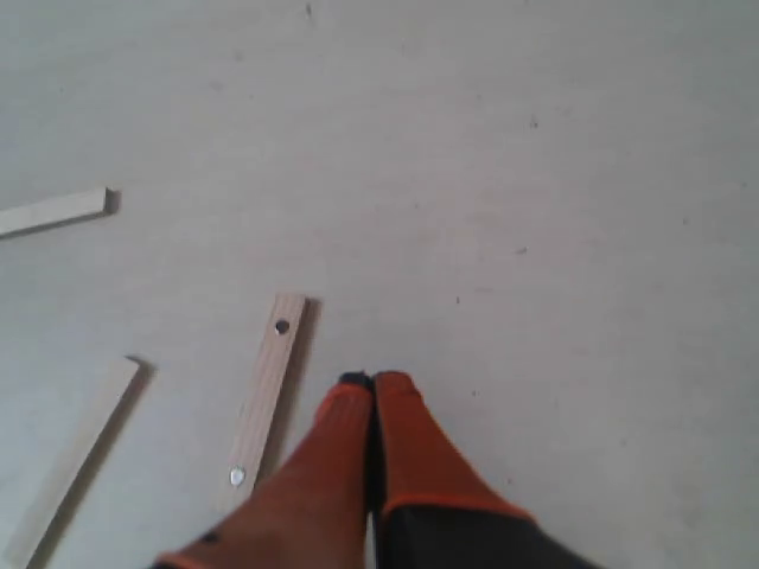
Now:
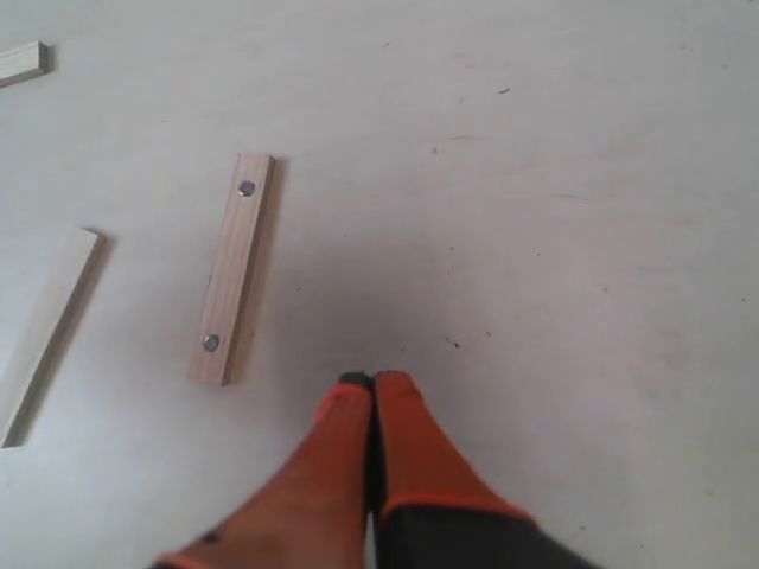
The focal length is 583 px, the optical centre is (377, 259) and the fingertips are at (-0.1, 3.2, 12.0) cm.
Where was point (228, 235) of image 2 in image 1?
[262, 370]
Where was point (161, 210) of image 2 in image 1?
[201, 343]
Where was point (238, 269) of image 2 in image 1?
[269, 402]
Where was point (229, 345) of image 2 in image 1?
[255, 476]
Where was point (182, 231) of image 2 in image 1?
[218, 364]
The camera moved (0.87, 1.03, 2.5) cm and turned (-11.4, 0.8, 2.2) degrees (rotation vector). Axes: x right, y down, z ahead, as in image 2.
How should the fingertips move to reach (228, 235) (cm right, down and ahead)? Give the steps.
Match in image 1: (262, 370)
Lens distortion: small
Corrected for the turn = (262, 370) rotated by (11.4, -0.8, -2.2) degrees = (258, 257)
Disparity in x = 258 − 228 = 30 px
Pixels from centre = 258 − 377 = -119 px
Depth = (focal length × move right − pixels from centre × move ahead) ÷ disparity = (583 × 0.87 − (-119) × 2.5) ÷ 30 = (507.21 − (-297.5)) ÷ 30 = 804.71 ÷ 30 = 26.8 cm
Right of the camera = (x − centre x) × depth ÷ focal length = (228 − 377) × 26.8 ÷ 583 = -6.8 cm
Down from the camera = (y − centre y) × depth ÷ focal length = (235 − 259) × 26.8 ÷ 583 = -1.1 cm
From the fingertips = (right, down, depth) − fingertips = (-6.8, -1.1, 26.8) − (-0.1, 3.2, 12.0) = (-6.7, -4.3, 14.8) cm
Between the fingers? no
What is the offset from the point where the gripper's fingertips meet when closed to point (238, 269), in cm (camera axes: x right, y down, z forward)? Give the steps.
Match in image 1: (269, 402)
Lens distortion: small
Corrected for the turn = (269, 402) rotated by (11.4, -0.8, -2.2) degrees = (267, 288)
Disparity in x = 267 − 238 = 29 px
Pixels from centre = 267 − 377 = -110 px
Depth = (focal length × move right − pixels from centre × move ahead) ÷ disparity = (583 × 0.87 − (-110) × 2.5) ÷ 29 = (507.21 − (-275)) ÷ 29 = 782.21 ÷ 29 = 27.0 cm
Right of the camera = (x − centre x) × depth ÷ focal length = (238 − 377) × 27.0 ÷ 583 = -6.4 cm
Down from the camera = (y − centre y) × depth ÷ focal length = (269 − 259) × 27.0 ÷ 583 = 0.5 cm
From the fingertips = (right, down, depth) − fingertips = (-6.4, 0.5, 27.0) − (-0.1, 3.2, 12.0) = (-6.3, -2.7, 15.0) cm
Between the fingers? no
